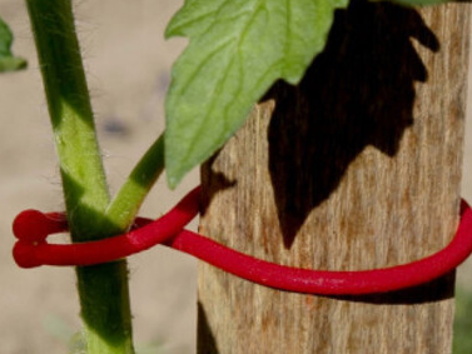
Before I go further, how long is the red plastic tie at column 230, row 258?
About 0.091 meters

Could you figure out which of the green leaf at column 251, row 28 and the red plastic tie at column 230, row 258 is farther away?
The red plastic tie

